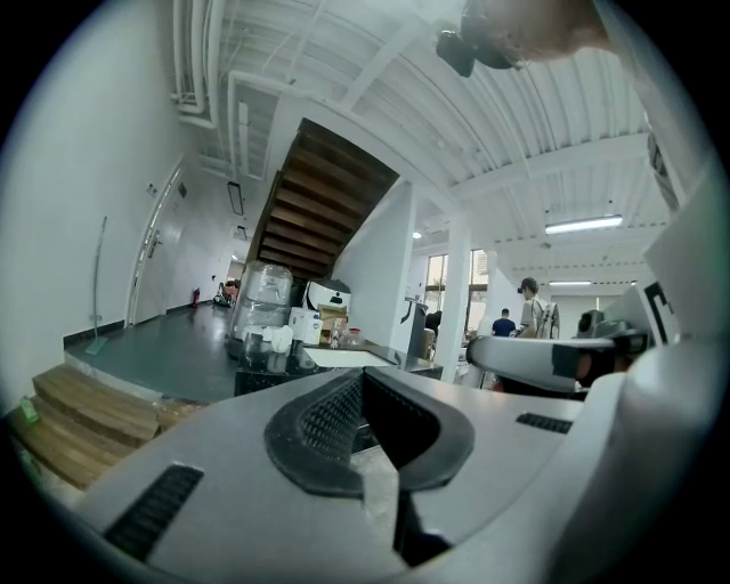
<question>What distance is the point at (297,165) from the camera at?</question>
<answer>65.0 inches</answer>
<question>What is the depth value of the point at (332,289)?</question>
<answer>79.6 inches</answer>
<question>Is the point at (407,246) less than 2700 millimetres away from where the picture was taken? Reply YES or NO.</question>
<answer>YES</answer>
